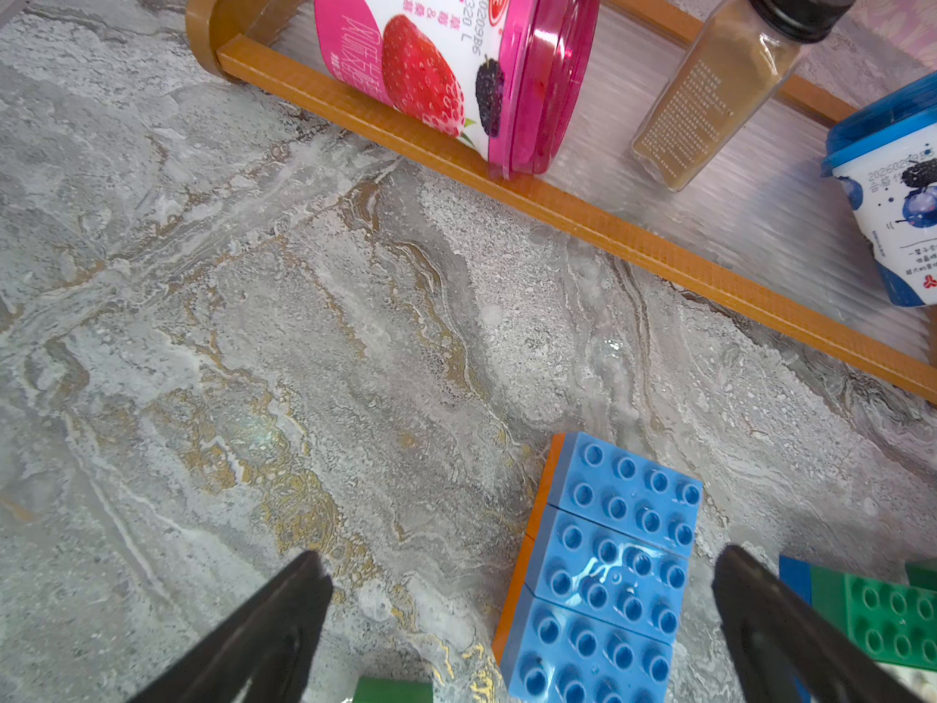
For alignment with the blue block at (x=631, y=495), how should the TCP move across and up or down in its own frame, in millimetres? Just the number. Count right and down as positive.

(48, 48)

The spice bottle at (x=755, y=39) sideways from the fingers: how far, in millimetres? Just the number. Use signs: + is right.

96

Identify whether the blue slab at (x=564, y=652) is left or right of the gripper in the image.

right

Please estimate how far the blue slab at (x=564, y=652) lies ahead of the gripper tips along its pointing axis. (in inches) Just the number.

1.0

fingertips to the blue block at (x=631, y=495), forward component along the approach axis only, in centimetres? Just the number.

6.5

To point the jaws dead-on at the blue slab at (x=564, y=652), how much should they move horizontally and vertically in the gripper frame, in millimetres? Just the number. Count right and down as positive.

(16, 83)

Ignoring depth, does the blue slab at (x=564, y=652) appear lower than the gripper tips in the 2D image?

yes

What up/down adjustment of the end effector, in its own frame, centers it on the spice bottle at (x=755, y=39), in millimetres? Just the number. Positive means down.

-117

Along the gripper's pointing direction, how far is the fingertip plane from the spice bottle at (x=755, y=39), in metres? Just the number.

0.138

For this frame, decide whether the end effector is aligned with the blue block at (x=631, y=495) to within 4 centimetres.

no

